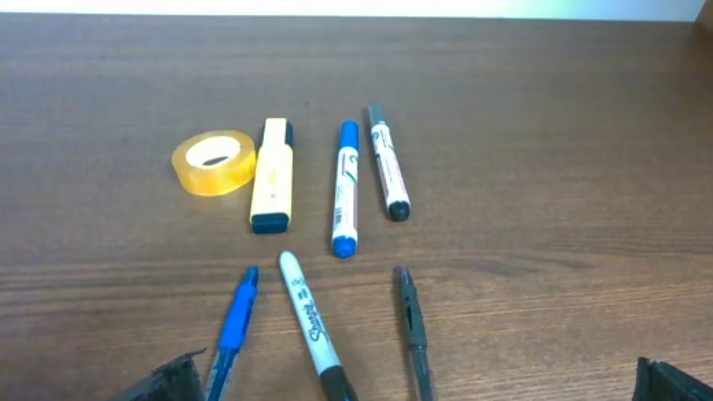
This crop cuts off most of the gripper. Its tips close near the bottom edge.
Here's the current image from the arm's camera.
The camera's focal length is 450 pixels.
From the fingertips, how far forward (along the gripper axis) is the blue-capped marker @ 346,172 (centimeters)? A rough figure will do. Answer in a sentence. The axial distance from the jaws to the blue-capped marker @ 346,172 is 24 cm.
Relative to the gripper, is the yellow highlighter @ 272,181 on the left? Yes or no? Yes
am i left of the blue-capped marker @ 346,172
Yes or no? No
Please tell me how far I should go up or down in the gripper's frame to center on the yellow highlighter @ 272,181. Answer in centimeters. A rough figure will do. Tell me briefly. Go 3 cm down.
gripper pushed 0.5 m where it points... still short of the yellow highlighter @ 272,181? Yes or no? No
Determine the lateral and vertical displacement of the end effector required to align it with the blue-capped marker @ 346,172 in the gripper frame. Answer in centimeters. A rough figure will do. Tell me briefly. Shift 6 cm left and 3 cm down.
